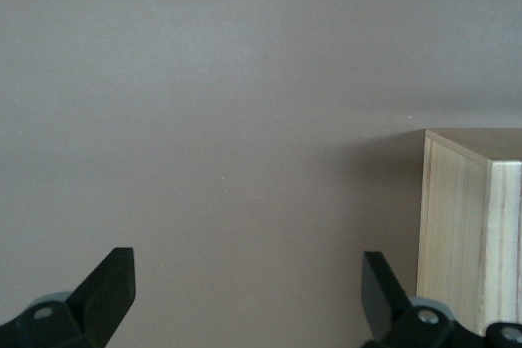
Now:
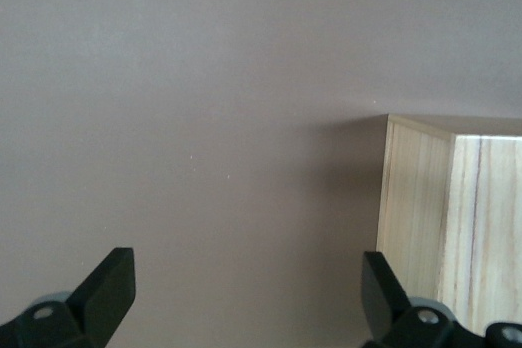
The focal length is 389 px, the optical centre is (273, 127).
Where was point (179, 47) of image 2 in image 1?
[206, 70]
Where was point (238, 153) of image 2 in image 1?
[269, 173]
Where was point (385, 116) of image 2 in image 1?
[422, 131]
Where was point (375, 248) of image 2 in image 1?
[416, 270]
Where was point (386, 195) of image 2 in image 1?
[426, 215]
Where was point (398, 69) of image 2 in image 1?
[435, 81]
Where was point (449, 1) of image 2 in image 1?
[490, 4]
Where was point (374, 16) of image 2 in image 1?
[406, 26]
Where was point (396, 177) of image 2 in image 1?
[435, 198]
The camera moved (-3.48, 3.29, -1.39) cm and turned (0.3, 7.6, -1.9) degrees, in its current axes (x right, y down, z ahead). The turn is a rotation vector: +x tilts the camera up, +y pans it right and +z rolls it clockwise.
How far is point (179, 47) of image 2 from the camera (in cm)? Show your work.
Same point in image 1: (206, 70)
Lens distortion: small
Without the rotation = (206, 70) rotated by (-0.3, -7.6, 1.9) degrees = (153, 67)
Parallax in x = 153 − 179 = -26 px
Pixels from centre = 153 − 273 = -120 px
Depth = (focal length × move right − pixels from centre × move ahead) / parallax = (389 × (-3.48) − (-120) × (-1.39)) / (-26) = (-1353.72 − 166.8) / (-26) = -1520.52 / (-26) = 58.5 cm
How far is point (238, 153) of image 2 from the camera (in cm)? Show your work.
Same point in image 1: (269, 173)
Lens distortion: small
Without the rotation = (269, 173) rotated by (-0.3, -7.6, 1.9) degrees = (215, 175)
Parallax in x = 215 − 238 = -23 px
Pixels from centre = 215 − 273 = -58 px
Depth = (focal length × move right − pixels from centre × move ahead) / parallax = (389 × (-3.48) − (-58) × (-1.39)) / (-23) = (-1353.72 − 80.62) / (-23) = -1434.34 / (-23) = 62.4 cm
